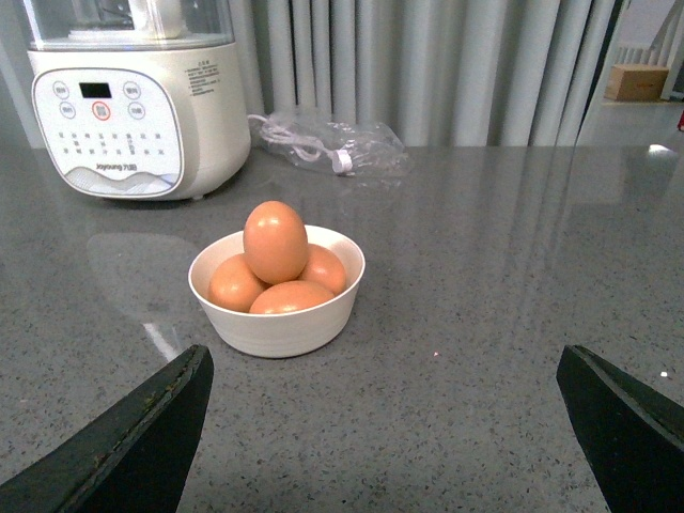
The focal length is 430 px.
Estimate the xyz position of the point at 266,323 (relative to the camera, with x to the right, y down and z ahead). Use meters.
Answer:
(-0.043, 0.034, 0.239)

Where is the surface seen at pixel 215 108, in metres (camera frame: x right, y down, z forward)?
(-0.136, -0.164, 0.452)

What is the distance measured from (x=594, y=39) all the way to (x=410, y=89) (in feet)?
0.891

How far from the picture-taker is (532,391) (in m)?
0.246

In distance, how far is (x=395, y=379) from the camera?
25.6cm

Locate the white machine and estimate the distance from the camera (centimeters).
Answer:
[134,102], 40.4 centimeters

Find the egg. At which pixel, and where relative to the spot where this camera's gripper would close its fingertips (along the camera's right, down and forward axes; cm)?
(276, 242), offset (-4.9, -3.5, 16.2)

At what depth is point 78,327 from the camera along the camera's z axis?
300 millimetres

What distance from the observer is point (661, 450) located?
7.1 cm

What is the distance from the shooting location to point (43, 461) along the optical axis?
65 millimetres

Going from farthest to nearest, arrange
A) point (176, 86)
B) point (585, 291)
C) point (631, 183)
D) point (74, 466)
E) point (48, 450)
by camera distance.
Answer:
1. point (631, 183)
2. point (176, 86)
3. point (585, 291)
4. point (48, 450)
5. point (74, 466)

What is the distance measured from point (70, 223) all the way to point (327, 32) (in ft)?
1.417

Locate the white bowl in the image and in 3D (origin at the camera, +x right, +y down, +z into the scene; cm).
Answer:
(273,335), at (-4.1, 4.3, 24.8)

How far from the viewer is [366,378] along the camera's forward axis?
0.257 metres

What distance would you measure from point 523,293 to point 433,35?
459 mm

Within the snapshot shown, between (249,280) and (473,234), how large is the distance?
0.790 feet

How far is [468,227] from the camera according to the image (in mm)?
437

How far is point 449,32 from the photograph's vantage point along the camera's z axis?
2.098 feet

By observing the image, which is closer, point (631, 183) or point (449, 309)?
point (449, 309)
